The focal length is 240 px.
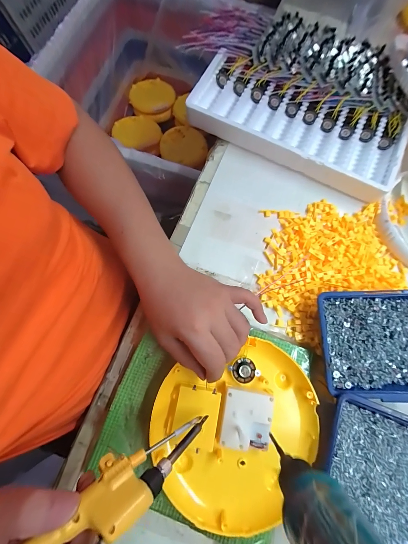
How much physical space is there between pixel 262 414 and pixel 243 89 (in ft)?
1.587

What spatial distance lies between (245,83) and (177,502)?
0.581m

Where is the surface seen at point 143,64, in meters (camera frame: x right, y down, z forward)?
(-0.241, -0.848, 0.967)

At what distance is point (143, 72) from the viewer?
3.302 feet

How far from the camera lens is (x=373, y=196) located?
34.8 centimetres

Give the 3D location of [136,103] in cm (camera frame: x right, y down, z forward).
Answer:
(-29.9, -77.8, 109.8)

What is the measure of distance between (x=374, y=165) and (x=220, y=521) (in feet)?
1.695

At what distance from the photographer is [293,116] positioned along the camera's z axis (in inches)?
15.46

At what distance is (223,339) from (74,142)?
0.277m

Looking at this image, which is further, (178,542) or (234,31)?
(234,31)

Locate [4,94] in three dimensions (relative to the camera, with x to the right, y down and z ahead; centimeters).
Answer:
(-16.3, -14.8, 20.7)

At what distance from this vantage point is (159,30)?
0.804 meters

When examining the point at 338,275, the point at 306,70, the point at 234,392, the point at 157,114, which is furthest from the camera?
the point at 157,114

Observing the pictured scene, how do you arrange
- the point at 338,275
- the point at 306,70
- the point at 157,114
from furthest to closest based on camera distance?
the point at 157,114 → the point at 306,70 → the point at 338,275

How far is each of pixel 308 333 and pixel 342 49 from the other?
46.5 cm

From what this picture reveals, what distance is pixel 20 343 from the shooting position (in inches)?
8.76

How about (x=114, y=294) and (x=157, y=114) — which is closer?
(x=114, y=294)

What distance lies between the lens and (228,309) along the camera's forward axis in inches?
10.10

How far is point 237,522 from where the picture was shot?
0.843 ft

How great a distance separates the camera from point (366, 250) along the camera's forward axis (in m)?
0.336

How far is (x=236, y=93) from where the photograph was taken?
406 mm

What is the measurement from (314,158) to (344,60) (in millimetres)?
196

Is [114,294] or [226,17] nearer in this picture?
[114,294]
